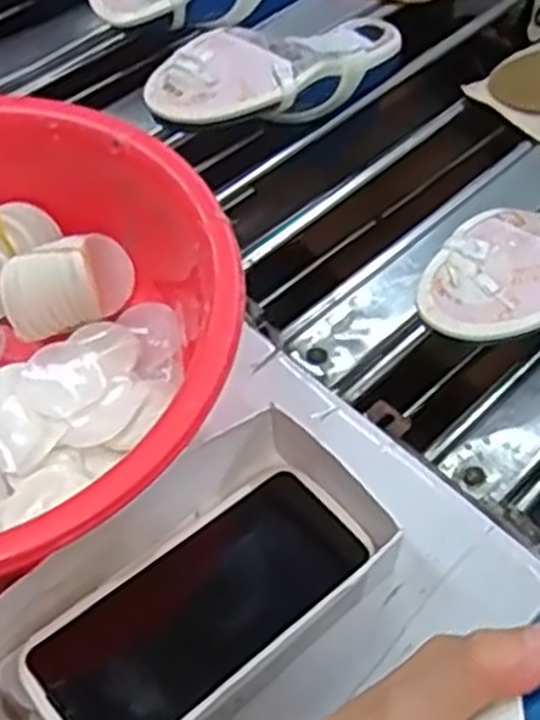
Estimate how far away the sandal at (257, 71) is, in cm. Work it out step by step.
Opposite edges: (144, 84), (397, 66)
Real size ≈ 20.0 cm
Size in the image = sqrt((397 - 144)^2 + (84 - 66)^2) = 254 px
Focal length ≈ 900 px
Distance = focal length * real size / size in the image = 900 * 20.0 / 254 = 70.9 cm
